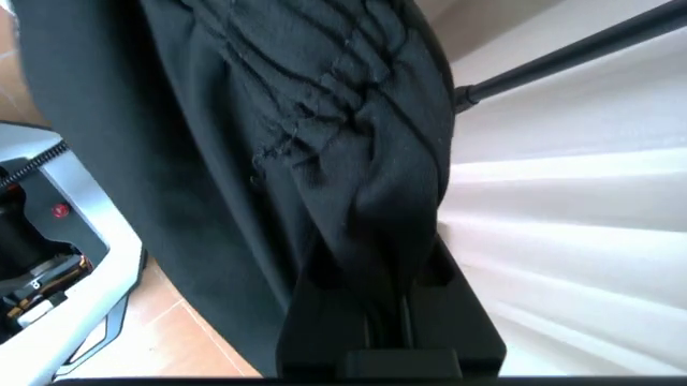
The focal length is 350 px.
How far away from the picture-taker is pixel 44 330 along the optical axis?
687 mm

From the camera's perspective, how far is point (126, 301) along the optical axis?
77.1 centimetres

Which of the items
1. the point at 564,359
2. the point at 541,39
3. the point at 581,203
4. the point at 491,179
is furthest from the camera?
the point at 564,359

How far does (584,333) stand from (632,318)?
8.92 inches

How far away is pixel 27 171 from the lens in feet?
2.246

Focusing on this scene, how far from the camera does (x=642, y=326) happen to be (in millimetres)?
708

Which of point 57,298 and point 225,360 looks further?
point 225,360

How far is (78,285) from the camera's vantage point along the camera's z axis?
724 millimetres

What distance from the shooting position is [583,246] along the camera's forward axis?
0.697m

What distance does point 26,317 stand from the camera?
2.385 ft

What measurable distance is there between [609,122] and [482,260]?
707 mm

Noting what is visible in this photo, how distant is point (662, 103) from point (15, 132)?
1.089 meters

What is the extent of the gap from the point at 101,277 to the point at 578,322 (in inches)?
45.66

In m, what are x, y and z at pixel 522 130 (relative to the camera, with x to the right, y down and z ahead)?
(0.347, -0.121, 0.654)

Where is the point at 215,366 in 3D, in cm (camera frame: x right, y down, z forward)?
(-39.3, 54.4, 107.8)

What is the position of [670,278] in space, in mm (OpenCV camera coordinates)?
(563, 145, 578)

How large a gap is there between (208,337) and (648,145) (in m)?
1.155

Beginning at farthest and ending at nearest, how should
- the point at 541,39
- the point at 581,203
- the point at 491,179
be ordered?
the point at 491,179
the point at 581,203
the point at 541,39

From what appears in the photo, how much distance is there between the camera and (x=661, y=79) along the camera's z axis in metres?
0.432

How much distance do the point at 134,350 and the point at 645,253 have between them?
1.243 metres

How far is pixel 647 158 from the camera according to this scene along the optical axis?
0.482 metres

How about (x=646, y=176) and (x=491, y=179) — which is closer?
(x=646, y=176)

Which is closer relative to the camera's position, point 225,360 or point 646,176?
point 646,176
